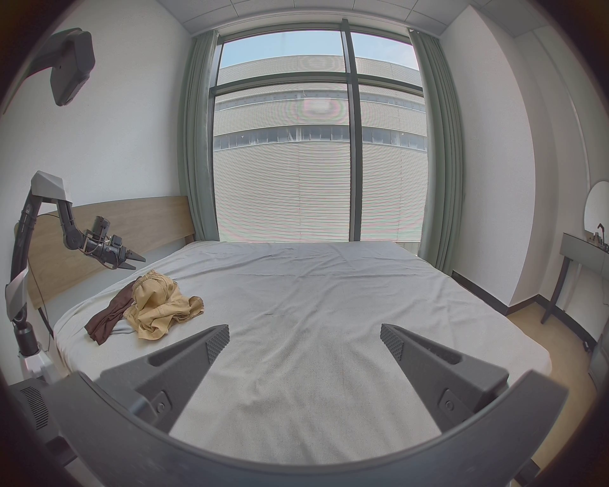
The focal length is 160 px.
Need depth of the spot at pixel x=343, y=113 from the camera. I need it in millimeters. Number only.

1320

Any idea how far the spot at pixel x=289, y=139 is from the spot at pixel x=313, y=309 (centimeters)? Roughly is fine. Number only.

149

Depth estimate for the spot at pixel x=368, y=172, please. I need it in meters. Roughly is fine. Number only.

1.36

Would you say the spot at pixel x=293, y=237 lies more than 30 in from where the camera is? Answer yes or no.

yes

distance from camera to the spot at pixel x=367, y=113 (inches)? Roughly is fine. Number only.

48

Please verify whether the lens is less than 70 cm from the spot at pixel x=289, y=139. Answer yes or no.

no

